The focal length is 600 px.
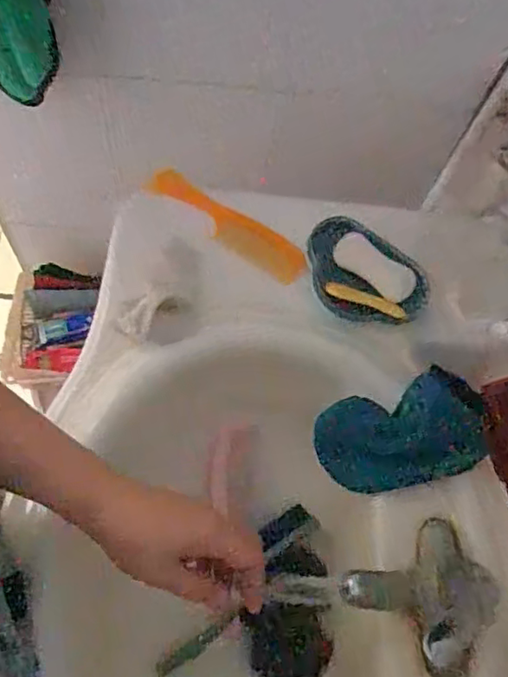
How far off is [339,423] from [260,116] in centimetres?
37.8

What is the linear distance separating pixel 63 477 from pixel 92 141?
1.662 ft

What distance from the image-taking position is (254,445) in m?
0.62

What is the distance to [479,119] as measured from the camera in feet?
2.07

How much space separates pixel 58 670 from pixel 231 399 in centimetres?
29.0

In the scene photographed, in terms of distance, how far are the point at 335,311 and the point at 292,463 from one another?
6.51 inches

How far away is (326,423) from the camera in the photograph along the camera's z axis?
56.0 centimetres

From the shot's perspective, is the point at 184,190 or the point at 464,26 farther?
the point at 184,190

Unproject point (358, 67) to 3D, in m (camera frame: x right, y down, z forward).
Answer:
(0.109, -0.283, 0.635)

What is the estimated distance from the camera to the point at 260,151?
758 millimetres

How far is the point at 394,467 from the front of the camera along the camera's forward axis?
21.58 inches

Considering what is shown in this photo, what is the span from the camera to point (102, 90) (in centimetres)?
66.9

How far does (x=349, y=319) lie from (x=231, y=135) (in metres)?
0.29

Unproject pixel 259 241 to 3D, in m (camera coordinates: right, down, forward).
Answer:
(0.005, -0.104, 0.651)

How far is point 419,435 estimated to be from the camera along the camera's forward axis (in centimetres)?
53.9

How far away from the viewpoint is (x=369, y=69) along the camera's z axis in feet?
2.09

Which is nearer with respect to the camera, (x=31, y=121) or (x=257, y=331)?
(x=257, y=331)

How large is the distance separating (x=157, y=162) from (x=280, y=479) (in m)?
0.44

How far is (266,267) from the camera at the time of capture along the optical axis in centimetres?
63.1

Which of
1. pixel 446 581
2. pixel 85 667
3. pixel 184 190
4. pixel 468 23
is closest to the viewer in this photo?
pixel 446 581

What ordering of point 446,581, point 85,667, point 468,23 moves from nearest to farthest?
1. point 446,581
2. point 85,667
3. point 468,23

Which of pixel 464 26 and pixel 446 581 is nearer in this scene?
pixel 446 581

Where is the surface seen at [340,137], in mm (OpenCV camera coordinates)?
(105, -244, 738)
